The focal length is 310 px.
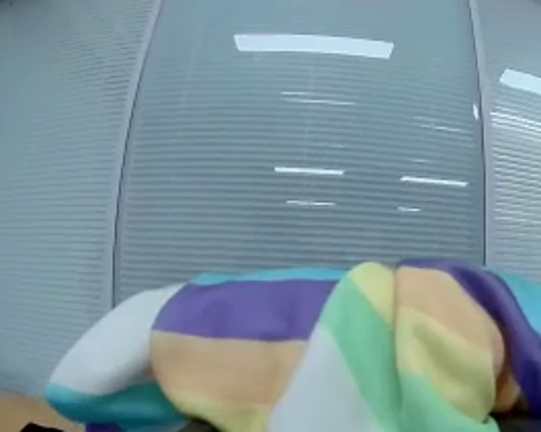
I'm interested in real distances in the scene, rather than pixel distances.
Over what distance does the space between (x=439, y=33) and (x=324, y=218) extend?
752 millimetres

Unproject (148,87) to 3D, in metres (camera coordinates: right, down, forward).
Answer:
(-0.387, -0.406, 0.963)

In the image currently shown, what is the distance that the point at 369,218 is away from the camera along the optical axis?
2.644 ft

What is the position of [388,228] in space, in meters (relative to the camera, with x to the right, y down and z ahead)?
(0.316, 0.028, 0.794)

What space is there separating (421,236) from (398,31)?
68.0cm

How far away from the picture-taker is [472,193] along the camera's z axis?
78.0cm

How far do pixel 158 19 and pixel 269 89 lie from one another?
0.506 m

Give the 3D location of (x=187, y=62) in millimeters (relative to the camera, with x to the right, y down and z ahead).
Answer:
(-269, -482, 963)

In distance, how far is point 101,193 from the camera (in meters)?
0.918

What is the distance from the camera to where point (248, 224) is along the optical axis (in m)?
0.844

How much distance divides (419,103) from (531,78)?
1.555ft

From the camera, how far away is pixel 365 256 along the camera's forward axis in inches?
30.93

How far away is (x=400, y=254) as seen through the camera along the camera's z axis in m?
0.777

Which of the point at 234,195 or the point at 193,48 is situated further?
the point at 193,48

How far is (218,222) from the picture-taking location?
85.6 cm

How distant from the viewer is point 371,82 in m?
0.877

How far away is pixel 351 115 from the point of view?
865mm

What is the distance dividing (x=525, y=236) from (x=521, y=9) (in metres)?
0.929

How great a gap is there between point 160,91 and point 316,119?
0.486 m
